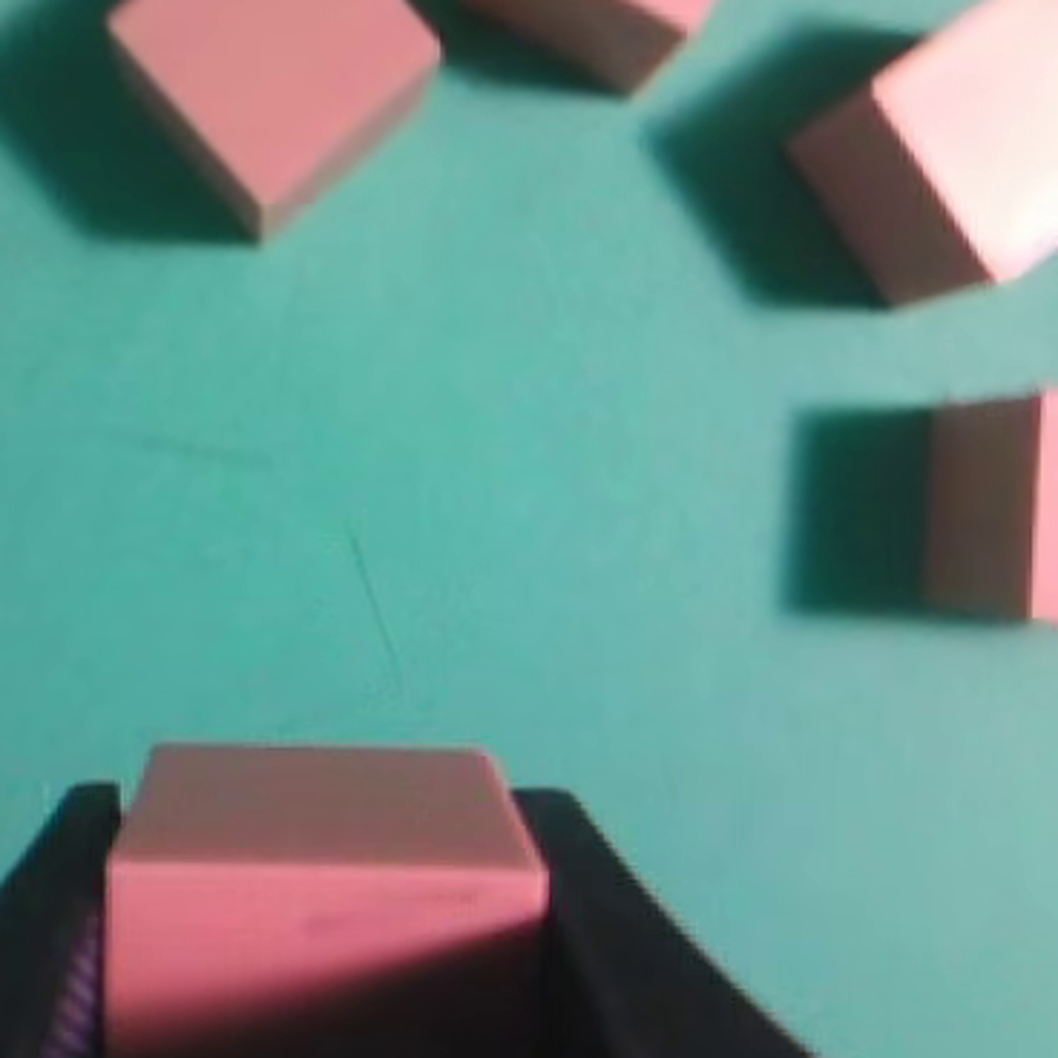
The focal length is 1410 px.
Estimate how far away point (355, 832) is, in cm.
10.2
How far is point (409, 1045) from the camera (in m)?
0.098
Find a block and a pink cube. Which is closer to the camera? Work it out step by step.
Block: at (1010, 130), depth: about 18.0 cm
Pink cube: at (326, 915), depth: about 9.6 cm
Compare the depths: 9.6 < 18.0
Closer: pink cube
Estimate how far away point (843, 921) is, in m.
0.208
